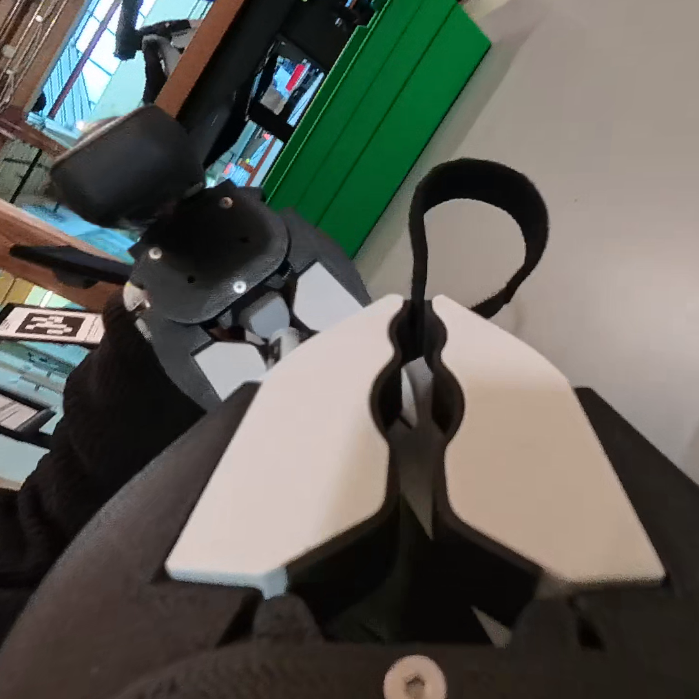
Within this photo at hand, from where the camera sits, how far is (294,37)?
0.834 meters

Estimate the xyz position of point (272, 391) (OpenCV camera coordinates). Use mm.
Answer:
(-13, 7, 98)

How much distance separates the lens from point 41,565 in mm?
377

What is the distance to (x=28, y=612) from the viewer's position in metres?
0.067

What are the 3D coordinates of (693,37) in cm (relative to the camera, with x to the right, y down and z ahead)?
(16.1, -14.6, 21.6)

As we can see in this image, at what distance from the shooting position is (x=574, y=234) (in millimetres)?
229

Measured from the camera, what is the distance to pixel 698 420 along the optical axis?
0.138m

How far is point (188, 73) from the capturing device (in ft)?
2.507

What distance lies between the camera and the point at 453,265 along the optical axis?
0.328 m

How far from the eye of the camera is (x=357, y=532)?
2.80 inches

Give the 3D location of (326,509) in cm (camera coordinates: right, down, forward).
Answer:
(-0.2, 2.2, 7.5)

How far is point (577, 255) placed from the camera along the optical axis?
0.723 ft

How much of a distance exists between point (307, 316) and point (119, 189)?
0.099 metres
